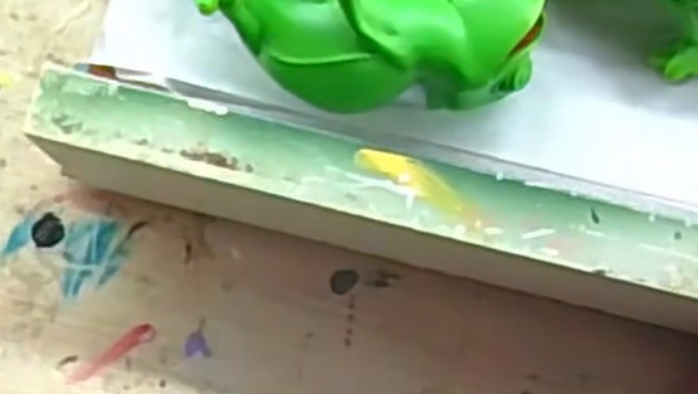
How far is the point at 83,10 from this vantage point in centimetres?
30.2

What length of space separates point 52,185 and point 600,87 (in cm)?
15.8

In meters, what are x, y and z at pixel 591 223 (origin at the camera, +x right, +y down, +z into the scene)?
(0.056, 0.006, 0.226)

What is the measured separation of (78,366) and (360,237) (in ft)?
0.280

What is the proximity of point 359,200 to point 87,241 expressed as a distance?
0.314 ft

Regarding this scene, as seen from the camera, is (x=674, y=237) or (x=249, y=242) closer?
(x=674, y=237)

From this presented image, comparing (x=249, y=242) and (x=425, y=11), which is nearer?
(x=425, y=11)

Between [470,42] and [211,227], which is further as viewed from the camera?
[211,227]

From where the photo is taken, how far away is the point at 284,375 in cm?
27.6

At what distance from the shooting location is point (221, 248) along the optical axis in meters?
0.284

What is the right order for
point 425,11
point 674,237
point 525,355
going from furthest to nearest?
point 525,355, point 425,11, point 674,237

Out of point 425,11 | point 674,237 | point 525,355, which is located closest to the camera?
point 674,237

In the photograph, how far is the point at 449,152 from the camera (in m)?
0.277

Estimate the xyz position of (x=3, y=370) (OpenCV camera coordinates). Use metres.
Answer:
(-0.094, 0.048, 0.280)

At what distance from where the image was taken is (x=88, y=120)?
0.777 feet

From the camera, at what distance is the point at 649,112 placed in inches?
10.96

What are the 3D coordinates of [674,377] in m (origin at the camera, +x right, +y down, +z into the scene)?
(0.090, 0.050, 0.264)

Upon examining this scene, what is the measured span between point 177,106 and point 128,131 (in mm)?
13

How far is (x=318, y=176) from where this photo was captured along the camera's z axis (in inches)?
9.07

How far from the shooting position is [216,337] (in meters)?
0.279

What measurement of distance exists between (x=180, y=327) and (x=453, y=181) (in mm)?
97

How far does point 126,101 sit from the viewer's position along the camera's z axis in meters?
0.237

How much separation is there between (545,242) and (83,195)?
0.136 m
